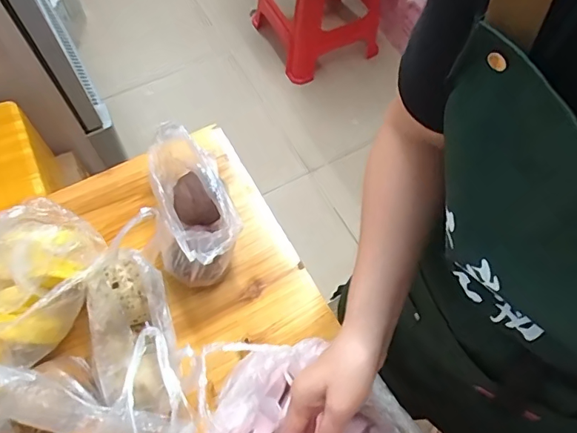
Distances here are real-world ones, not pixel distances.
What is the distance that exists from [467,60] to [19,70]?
3.051 ft

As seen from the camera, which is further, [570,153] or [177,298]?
[177,298]

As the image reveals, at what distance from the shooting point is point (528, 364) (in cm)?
42.8

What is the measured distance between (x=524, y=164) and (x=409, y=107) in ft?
0.490

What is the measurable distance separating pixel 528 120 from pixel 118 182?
574 millimetres

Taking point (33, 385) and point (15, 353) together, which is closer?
point (33, 385)

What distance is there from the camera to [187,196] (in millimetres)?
628

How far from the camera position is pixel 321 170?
1.579 m

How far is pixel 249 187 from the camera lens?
0.692 m

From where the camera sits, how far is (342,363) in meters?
0.397

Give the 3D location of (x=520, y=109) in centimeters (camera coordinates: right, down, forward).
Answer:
(12.9, -6.0, 25.8)

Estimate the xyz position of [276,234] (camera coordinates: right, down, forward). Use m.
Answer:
(-0.017, 0.027, 0.680)

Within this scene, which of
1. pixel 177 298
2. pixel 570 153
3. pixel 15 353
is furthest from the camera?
pixel 177 298

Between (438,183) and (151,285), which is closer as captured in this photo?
(438,183)

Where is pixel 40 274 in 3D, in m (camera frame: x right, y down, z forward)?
(-0.281, 0.066, 0.525)

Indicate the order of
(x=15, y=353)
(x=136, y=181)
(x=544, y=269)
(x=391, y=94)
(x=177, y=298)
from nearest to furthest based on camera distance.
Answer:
1. (x=544, y=269)
2. (x=15, y=353)
3. (x=177, y=298)
4. (x=136, y=181)
5. (x=391, y=94)

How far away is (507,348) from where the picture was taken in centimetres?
43.8

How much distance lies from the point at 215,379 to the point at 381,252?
0.969ft

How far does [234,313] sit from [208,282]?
5.5 centimetres

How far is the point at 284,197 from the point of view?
5.062 ft

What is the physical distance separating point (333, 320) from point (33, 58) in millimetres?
796

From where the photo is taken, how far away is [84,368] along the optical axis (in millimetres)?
556

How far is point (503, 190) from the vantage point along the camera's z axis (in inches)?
11.36
